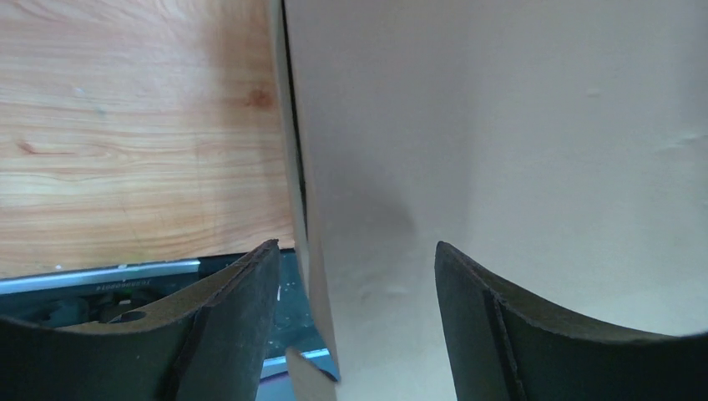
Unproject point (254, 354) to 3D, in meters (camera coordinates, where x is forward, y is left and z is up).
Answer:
(0.110, 0.033, -0.046)

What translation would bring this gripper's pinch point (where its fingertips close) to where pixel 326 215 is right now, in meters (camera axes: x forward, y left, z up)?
(0.004, 0.013, 0.012)

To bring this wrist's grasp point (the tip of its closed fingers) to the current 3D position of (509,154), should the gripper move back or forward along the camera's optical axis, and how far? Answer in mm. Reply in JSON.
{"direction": "forward", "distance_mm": 24}

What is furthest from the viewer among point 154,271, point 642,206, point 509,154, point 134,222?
point 154,271

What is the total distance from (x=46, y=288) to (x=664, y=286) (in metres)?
0.395

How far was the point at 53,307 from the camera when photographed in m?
0.246

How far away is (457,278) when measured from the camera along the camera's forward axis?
0.115m

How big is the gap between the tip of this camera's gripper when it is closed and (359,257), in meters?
0.012

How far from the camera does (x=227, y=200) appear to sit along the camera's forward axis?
0.819ft

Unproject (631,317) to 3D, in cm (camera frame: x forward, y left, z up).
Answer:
(20.7, -15.7, -6.6)

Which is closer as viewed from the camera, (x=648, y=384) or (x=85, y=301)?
(x=648, y=384)

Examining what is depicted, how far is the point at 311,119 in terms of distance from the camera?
0.146 metres

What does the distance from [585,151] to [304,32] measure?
0.493 ft

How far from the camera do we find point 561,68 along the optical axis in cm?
17.6

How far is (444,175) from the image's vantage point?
16.6cm

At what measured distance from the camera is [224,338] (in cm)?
8.6

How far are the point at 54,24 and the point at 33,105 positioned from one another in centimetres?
4.5

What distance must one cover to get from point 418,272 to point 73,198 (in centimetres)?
21.4

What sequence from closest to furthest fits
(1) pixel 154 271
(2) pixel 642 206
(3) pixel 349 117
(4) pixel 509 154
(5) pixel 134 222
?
(3) pixel 349 117
(4) pixel 509 154
(2) pixel 642 206
(5) pixel 134 222
(1) pixel 154 271

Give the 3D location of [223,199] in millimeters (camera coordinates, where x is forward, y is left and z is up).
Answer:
(248, 95, 3)

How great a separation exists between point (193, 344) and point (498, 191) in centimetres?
14.8

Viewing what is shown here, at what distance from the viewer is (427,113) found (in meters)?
0.160

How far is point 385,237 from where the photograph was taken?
0.162 m

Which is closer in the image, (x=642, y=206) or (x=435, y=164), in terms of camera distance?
(x=435, y=164)

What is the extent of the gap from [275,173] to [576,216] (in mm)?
184

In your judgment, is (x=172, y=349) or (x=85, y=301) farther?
(x=85, y=301)

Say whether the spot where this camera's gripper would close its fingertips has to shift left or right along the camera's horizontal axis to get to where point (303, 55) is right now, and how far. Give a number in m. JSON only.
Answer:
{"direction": "left", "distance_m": 0.021}
